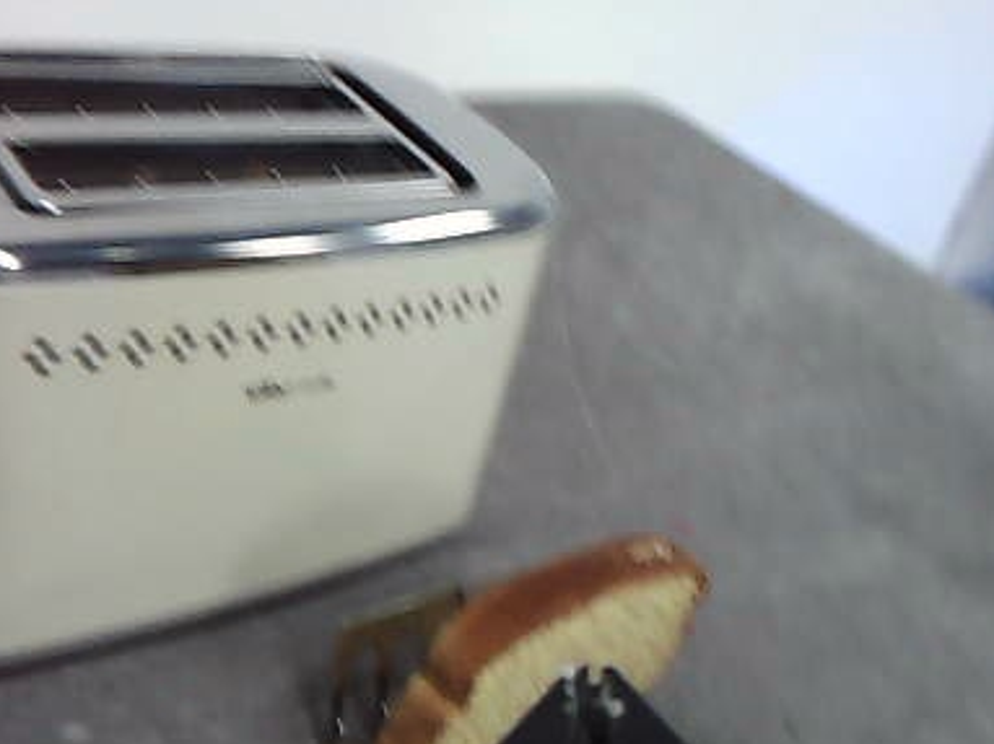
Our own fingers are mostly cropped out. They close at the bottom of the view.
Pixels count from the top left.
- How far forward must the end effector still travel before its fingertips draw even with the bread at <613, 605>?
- 187 mm
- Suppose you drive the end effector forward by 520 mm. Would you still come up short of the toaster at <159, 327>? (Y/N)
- N
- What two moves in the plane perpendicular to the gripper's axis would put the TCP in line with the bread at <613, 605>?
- right 7 mm, down 82 mm
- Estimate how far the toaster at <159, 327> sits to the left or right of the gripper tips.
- left 131 mm
